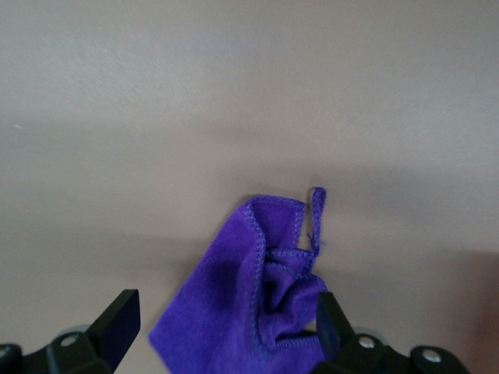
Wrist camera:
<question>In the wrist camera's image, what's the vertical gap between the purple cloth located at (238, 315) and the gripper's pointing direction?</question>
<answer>3.1 cm down</answer>
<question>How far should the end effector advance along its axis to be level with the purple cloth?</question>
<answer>3.6 cm</answer>
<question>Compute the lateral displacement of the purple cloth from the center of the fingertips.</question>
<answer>0.2 cm to the right</answer>
